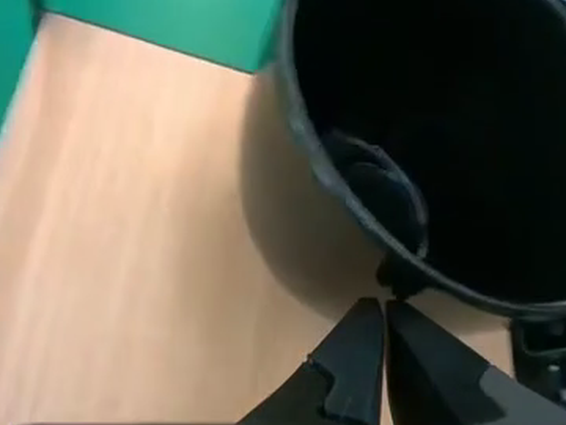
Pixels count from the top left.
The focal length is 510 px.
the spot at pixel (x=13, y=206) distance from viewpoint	0.160 m
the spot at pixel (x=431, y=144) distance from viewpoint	0.169 m
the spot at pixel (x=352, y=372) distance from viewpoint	0.071 m
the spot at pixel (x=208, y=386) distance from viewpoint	0.157 m
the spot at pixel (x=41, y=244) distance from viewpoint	0.159 m
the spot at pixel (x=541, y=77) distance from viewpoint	0.144 m
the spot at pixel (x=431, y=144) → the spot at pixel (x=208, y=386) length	0.106 m
